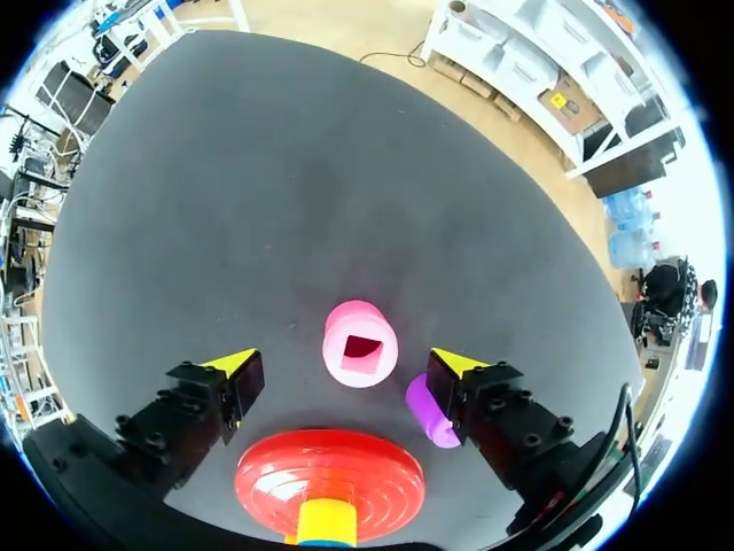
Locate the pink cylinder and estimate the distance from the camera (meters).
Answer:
(361,342), 0.107 meters

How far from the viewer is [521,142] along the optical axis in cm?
90.9

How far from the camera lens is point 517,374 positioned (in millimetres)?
65

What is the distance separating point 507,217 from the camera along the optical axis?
0.533 ft

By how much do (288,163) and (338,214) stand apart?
2.10 inches

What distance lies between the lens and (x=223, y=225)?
0.15 meters

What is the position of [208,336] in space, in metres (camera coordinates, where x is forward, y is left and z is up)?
(0.150, 0.106, -0.050)

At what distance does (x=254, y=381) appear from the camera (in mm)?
95

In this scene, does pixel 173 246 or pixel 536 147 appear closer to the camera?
pixel 173 246

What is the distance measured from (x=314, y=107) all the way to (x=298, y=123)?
0.78 inches

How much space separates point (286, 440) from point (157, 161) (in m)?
0.26

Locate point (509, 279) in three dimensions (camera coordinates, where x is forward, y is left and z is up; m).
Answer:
(0.160, -0.122, -0.009)

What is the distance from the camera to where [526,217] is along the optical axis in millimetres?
163

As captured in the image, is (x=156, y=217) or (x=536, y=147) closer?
(x=156, y=217)

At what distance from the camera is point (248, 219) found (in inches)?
6.09

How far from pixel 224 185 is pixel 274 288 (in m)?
0.09

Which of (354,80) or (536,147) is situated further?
(536,147)

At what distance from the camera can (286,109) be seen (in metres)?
0.16
